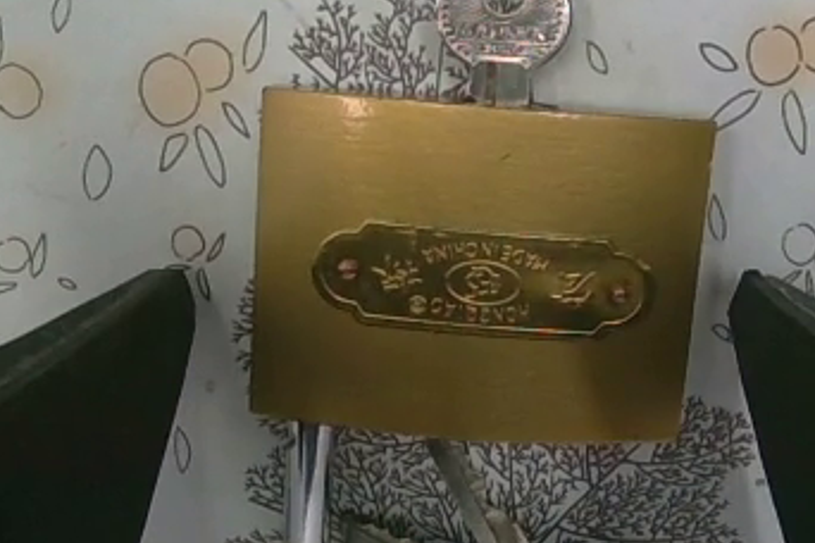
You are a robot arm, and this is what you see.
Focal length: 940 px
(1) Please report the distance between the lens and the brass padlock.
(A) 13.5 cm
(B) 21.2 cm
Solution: A
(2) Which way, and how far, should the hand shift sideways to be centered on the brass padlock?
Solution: right: 0.2 cm
